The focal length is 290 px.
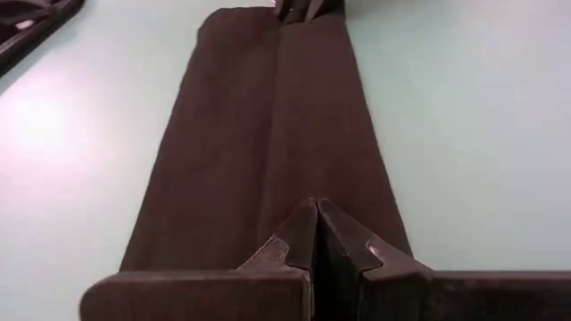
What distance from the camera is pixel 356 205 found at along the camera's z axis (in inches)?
5.00

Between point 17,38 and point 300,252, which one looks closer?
point 300,252

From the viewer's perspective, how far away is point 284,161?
0.145 meters

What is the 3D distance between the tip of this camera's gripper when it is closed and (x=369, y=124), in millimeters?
67

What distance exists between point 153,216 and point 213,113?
0.069 m

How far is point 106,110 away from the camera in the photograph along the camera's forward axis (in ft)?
0.678

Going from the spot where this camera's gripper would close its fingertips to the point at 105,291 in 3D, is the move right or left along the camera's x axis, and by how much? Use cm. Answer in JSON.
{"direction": "left", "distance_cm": 3.3}

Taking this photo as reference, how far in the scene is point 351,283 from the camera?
0.065 m

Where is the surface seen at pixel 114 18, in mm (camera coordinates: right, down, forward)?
(-188, -157, 309)

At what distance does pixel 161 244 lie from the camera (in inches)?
5.31

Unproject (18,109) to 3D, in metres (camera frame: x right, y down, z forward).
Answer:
(-0.223, -0.045, 0.237)

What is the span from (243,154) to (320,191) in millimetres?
49

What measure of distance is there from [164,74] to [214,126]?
0.083 metres

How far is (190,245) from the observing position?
0.133 meters

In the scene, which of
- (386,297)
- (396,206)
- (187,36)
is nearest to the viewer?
(386,297)

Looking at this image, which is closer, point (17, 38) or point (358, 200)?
point (358, 200)

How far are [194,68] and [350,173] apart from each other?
5.38 inches

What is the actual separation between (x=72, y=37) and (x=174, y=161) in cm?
25.8

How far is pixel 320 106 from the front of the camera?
163 mm

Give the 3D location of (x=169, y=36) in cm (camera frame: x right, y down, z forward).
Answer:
(-10.4, -11.2, 25.3)

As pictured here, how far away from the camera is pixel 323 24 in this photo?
0.208 meters

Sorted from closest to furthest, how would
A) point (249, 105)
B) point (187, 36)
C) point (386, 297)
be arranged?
point (386, 297) < point (249, 105) < point (187, 36)

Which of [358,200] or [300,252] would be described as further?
[358,200]

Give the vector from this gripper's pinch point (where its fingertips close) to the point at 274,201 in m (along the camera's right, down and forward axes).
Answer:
(-0.016, -0.001, 0.025)

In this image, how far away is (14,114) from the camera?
0.764ft

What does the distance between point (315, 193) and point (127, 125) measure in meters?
0.139

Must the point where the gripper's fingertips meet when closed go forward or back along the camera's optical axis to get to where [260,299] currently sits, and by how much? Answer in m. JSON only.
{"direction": "back", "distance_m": 0.074}
